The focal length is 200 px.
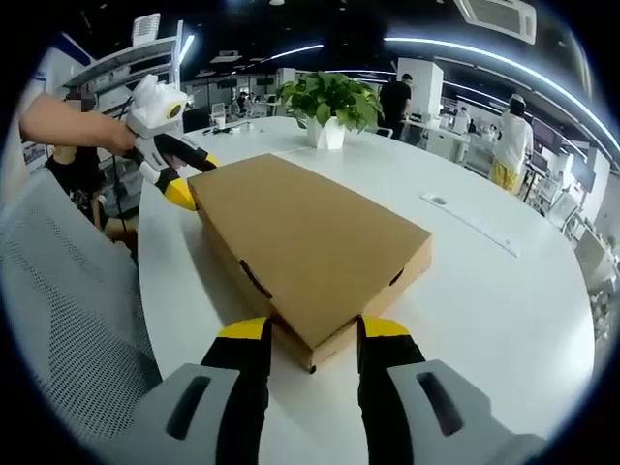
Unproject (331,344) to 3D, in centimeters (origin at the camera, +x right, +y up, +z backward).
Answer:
(1.2, -6.5, -10.3)

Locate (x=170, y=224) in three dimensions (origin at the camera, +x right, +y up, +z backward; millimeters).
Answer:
(-265, 10, -322)

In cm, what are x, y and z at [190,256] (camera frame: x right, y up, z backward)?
(-17.7, -3.9, -26.1)

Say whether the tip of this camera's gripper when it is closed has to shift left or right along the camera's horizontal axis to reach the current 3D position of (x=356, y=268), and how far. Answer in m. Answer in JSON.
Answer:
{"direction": "right", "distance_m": 0.020}

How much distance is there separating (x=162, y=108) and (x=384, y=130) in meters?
3.269

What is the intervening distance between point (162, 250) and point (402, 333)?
33.9 cm

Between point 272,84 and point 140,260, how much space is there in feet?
24.209

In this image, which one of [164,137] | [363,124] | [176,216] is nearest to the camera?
[164,137]

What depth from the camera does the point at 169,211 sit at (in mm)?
355

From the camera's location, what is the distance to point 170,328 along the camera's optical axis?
16.8 centimetres

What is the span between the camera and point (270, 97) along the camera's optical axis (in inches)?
211.52

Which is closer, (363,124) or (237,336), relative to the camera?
(237,336)

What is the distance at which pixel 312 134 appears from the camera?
0.700 metres

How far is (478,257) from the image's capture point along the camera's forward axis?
27.4cm

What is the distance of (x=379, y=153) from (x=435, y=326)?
0.686 m

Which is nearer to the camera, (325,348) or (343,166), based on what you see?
(325,348)

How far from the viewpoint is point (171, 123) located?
214 millimetres

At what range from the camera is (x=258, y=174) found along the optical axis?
10.11 inches

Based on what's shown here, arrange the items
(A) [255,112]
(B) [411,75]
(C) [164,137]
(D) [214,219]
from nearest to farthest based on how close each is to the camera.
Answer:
1. (D) [214,219]
2. (C) [164,137]
3. (B) [411,75]
4. (A) [255,112]

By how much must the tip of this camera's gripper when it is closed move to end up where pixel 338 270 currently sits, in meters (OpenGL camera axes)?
(0.007, 0.028, -0.005)

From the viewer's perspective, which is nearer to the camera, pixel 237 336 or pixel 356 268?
pixel 237 336

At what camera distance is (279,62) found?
488.8cm

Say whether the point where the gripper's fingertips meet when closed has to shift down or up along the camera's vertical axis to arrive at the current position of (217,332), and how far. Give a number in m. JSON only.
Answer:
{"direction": "down", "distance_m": 0.052}

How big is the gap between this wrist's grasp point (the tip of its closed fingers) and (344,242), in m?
0.055

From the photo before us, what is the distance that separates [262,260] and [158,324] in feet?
0.557

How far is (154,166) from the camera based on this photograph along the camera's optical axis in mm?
189

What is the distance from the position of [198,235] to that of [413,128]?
15.303ft
